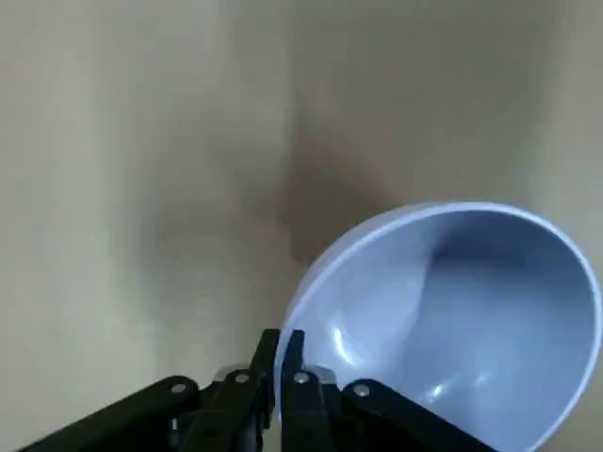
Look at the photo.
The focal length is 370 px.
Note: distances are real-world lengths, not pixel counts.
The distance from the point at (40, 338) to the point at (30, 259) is 1.9 inches.
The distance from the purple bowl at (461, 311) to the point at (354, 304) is 2.1 inches.
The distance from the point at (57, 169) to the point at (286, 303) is 5.6 inches.
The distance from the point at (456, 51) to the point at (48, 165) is 8.6 inches.
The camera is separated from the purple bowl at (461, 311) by 7.3 inches.
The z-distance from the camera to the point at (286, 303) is 8.4 inches.
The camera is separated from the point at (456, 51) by 7.3 inches.
